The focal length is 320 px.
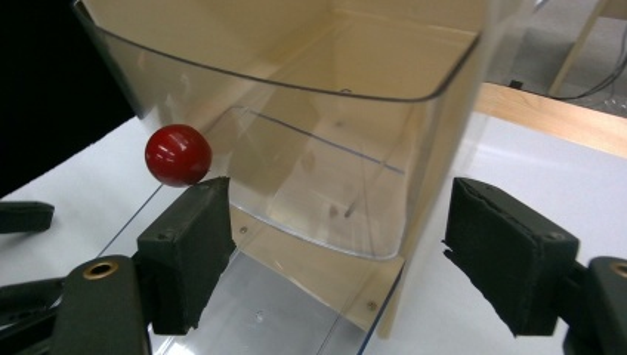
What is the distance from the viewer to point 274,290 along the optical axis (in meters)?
0.20

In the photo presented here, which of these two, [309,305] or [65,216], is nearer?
[309,305]

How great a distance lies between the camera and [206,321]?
0.19 metres

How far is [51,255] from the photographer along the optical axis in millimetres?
237

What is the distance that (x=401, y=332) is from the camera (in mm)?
180

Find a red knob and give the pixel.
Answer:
(178,154)

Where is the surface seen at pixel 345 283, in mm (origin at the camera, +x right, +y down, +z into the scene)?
(18, 60, 183)

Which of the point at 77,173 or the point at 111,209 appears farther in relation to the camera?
the point at 77,173

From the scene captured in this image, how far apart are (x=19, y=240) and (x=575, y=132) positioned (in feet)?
1.60

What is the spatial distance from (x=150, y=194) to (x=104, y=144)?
0.328 ft

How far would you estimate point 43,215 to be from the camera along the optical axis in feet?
0.80

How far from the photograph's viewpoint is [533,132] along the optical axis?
273 millimetres

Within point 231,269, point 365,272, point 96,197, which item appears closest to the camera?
point 365,272

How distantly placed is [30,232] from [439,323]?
30.7 centimetres

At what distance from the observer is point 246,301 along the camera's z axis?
20.1 cm

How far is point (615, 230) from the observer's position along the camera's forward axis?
20.7 cm

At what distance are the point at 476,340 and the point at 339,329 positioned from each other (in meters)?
0.07

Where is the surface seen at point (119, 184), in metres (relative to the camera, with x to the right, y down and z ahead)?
(-0.169, 0.006, 0.280)
